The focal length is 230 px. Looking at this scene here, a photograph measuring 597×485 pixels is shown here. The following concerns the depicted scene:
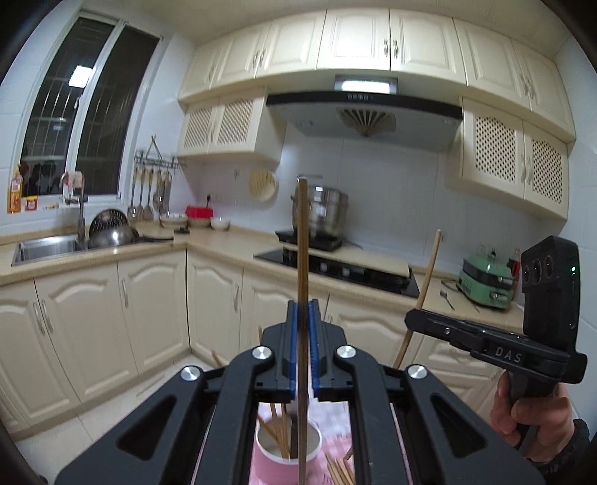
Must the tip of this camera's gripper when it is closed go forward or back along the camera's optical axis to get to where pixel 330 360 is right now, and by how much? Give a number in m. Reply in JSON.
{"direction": "back", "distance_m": 0.054}

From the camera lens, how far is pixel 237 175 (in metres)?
1.65

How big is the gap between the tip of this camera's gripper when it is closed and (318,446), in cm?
20.9

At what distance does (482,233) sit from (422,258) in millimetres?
427

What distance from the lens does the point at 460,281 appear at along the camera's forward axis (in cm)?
95.9

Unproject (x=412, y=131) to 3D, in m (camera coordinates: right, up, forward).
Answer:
(0.584, 0.619, 0.984)

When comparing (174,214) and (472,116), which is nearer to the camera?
(472,116)

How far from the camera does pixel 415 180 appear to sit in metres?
1.18

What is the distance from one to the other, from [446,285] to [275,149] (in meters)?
1.31

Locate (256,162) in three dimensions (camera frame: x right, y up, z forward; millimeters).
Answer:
(-325, 634, 1565)

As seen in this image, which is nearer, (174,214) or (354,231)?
(354,231)

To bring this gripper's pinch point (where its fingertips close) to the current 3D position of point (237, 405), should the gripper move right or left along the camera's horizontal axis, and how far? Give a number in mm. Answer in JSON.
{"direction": "left", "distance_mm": 18}

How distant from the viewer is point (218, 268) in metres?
1.08

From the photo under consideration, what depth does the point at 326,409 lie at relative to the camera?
363 mm

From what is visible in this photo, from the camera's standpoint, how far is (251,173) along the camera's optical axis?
158.9 cm

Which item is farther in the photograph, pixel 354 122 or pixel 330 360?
pixel 354 122

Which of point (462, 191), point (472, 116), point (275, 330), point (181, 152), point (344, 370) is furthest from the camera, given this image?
point (181, 152)

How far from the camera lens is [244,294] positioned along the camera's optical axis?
1.03 metres

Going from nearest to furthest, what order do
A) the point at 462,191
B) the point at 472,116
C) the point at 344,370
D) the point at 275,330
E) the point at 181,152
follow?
the point at 344,370, the point at 275,330, the point at 472,116, the point at 462,191, the point at 181,152

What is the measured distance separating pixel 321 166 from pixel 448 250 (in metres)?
0.94

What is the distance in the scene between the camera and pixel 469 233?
1.09 m

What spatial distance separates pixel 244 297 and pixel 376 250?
0.80 metres

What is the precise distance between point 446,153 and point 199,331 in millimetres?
1830

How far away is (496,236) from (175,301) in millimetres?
1934

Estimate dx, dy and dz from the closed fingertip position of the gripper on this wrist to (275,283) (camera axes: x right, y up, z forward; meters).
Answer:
(-0.107, -0.109, 0.831)

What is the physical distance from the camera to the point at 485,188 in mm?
815

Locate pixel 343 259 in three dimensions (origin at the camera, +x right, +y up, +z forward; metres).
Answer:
(0.180, -0.042, 0.953)
